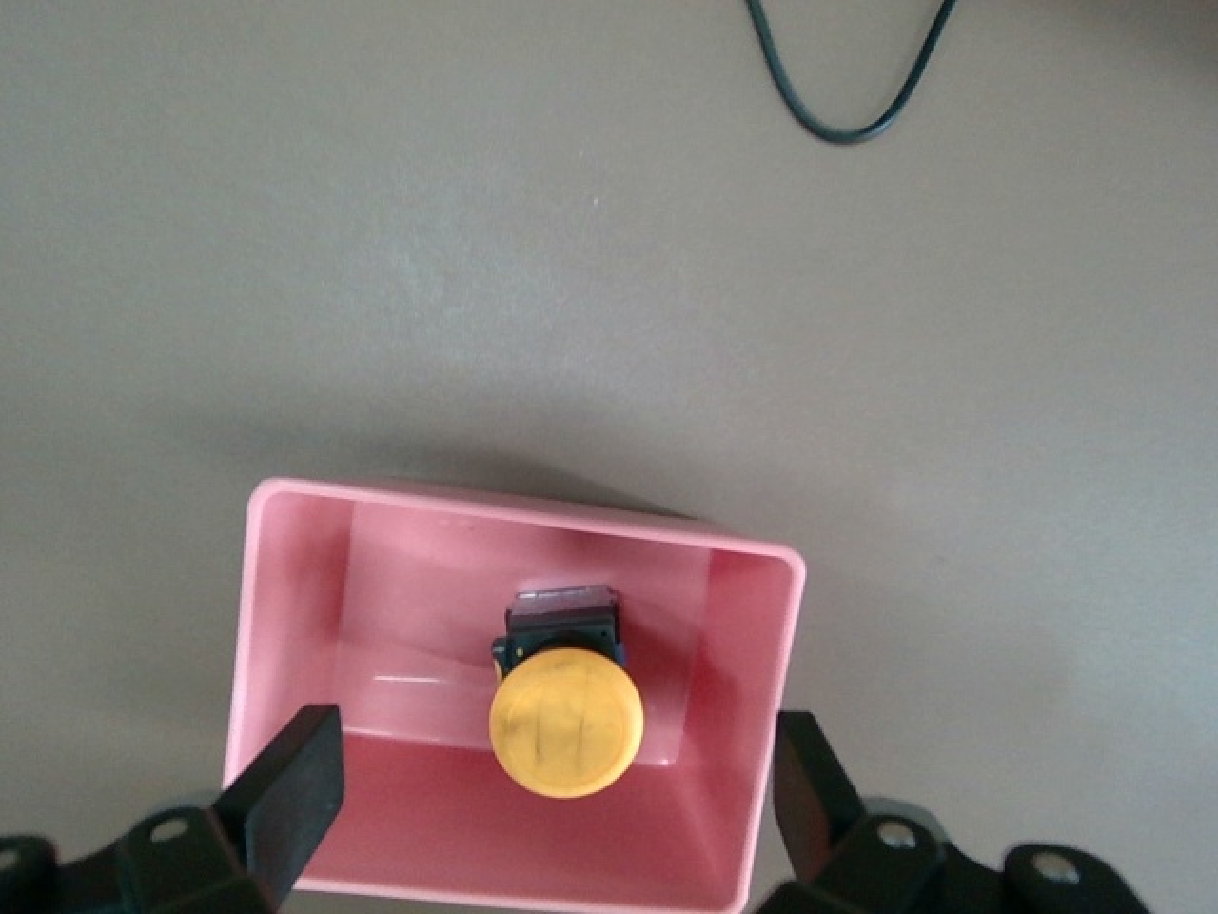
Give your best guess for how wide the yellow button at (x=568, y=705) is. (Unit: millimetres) 38
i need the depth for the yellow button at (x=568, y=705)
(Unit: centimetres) 18.3
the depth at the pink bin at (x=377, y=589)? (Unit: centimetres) 25.5
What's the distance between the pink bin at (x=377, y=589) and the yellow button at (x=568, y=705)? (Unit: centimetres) 10.2
